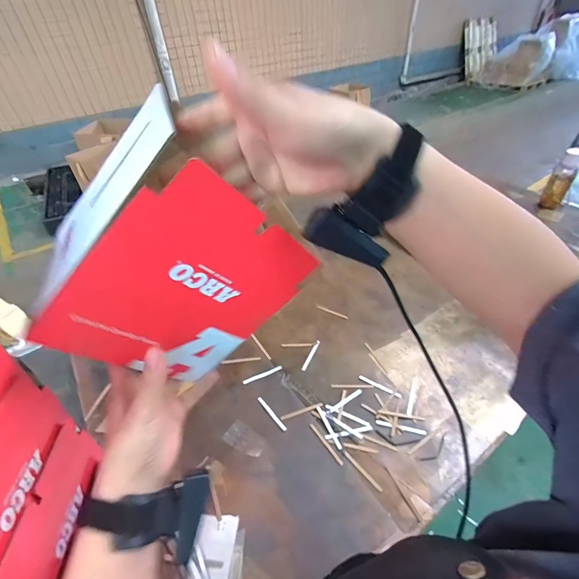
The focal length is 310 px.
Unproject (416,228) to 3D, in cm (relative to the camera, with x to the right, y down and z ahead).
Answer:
(10.1, -4.8, 25.2)

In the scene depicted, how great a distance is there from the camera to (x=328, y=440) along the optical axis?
0.624m

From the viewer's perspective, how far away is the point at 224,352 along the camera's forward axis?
352 mm

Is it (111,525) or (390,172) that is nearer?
(390,172)

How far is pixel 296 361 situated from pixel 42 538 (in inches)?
20.60

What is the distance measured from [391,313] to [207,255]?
0.705 m

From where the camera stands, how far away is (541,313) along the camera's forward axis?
0.232m

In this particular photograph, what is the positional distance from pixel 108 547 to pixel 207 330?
0.183m

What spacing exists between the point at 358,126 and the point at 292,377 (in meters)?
0.613

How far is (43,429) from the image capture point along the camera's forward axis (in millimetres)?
337

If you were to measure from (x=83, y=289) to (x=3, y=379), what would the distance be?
0.451ft

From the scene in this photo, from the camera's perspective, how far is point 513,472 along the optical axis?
1.708 ft

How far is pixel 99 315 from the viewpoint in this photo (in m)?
0.269

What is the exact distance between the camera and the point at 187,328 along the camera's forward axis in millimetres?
310

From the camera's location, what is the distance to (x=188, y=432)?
2.118 feet

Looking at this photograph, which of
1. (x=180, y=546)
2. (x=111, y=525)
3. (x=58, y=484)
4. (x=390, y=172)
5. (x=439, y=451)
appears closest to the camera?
(x=390, y=172)

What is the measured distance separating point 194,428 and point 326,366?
0.318 meters

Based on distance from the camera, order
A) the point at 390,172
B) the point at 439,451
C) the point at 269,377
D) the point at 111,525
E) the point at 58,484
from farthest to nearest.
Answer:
the point at 269,377
the point at 439,451
the point at 58,484
the point at 111,525
the point at 390,172

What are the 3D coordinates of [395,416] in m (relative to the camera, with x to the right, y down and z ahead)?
(0.219, 0.263, 0.652)

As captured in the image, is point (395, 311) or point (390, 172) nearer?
point (390, 172)

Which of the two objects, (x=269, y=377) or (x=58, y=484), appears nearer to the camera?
(x=58, y=484)

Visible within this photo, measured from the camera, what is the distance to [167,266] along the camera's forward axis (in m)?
0.256

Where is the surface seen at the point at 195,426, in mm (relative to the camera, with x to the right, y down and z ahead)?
(-196, 285, 657)
